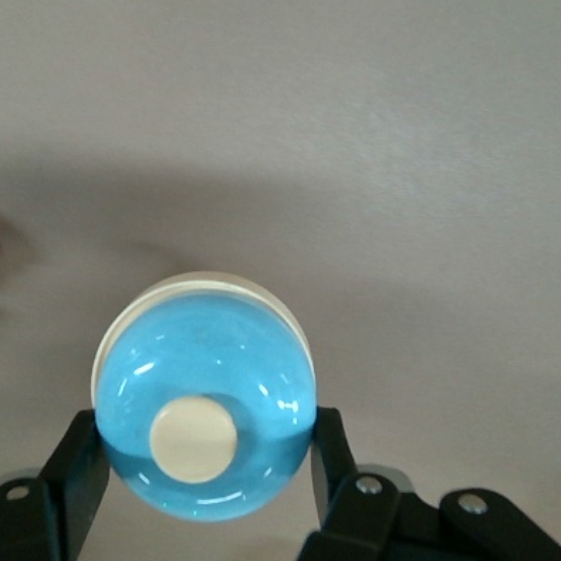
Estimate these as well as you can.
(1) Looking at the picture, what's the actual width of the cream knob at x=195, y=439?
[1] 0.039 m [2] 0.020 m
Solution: 2
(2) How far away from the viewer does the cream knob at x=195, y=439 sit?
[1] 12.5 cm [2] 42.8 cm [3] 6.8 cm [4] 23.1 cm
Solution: 1
